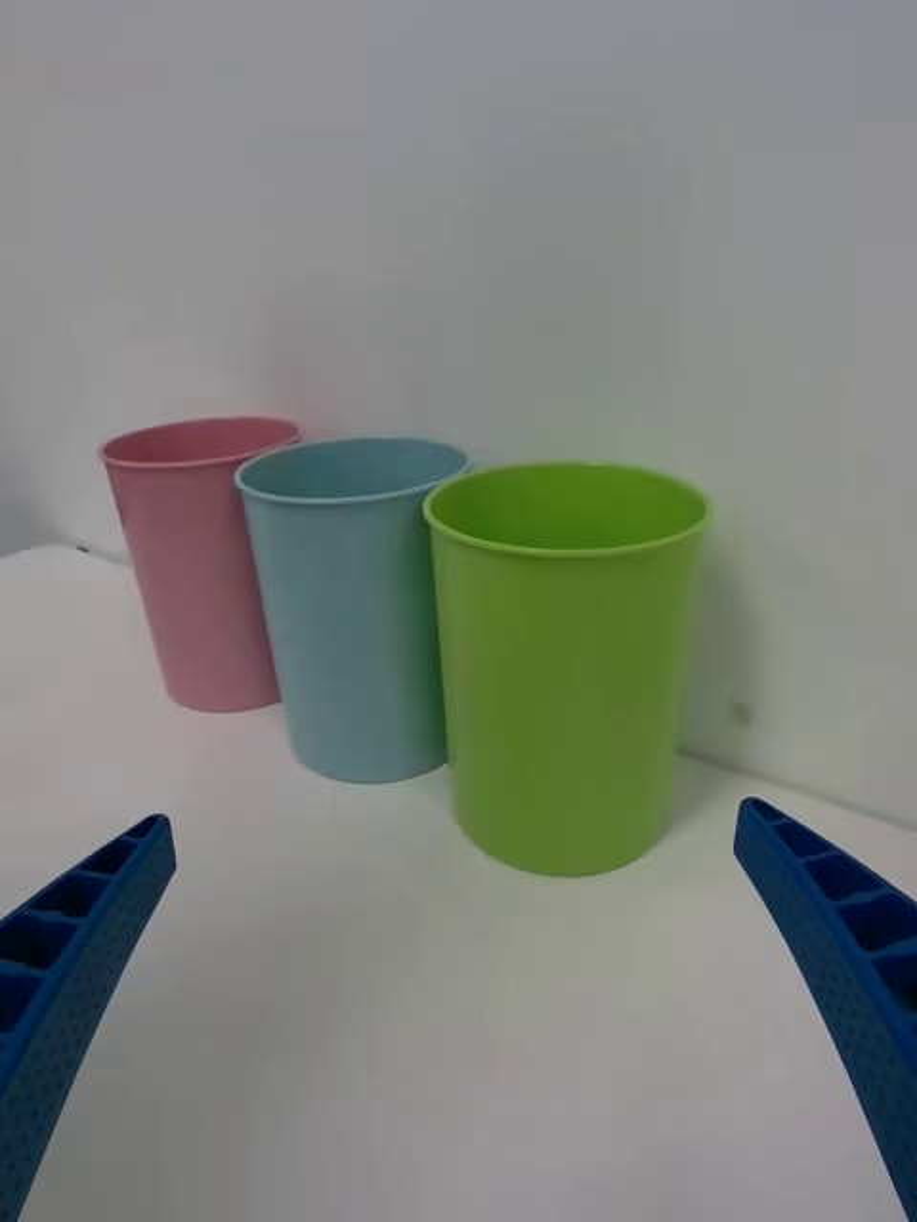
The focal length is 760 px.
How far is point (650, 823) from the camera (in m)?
0.479
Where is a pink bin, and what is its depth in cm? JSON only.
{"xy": [190, 562], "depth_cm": 58.7}
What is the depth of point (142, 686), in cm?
69.9
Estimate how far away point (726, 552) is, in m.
0.504
